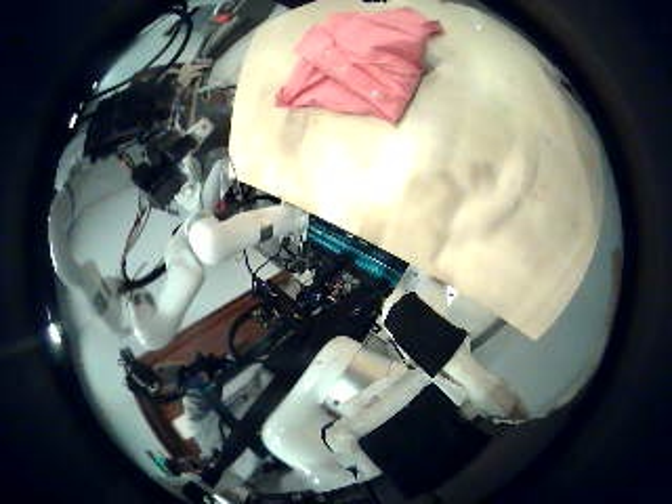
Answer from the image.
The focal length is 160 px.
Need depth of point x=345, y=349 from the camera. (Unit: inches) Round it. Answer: roughly 7 in
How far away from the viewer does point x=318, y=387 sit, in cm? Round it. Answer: roughly 15 cm
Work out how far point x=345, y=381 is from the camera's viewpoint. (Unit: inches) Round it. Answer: roughly 6 in
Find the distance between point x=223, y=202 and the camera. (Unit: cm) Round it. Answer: roughly 130 cm
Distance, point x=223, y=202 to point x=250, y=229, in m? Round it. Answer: roughly 1.29 m
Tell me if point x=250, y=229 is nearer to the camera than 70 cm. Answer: yes
